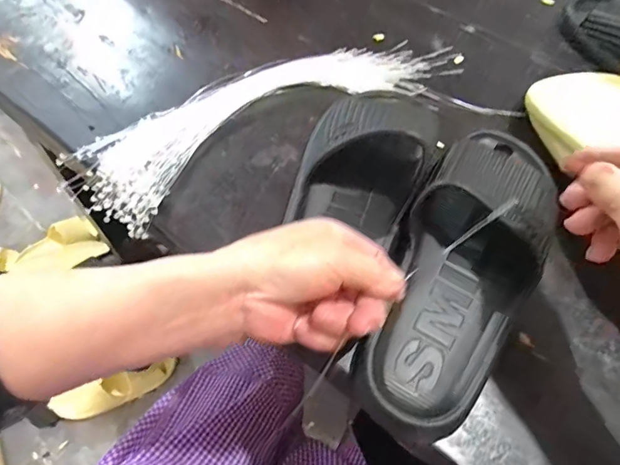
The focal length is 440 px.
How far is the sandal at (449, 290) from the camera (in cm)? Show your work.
Opposite edges: (515, 145), (398, 438)
Real size ≈ 23.4 cm
Size in pixels = √((515 − 398)² + (438 − 145)²) = 315 px
Distance from the camera = focal length × real size ÷ size in pixels = 440 × 23.4 ÷ 315 = 32.7 cm
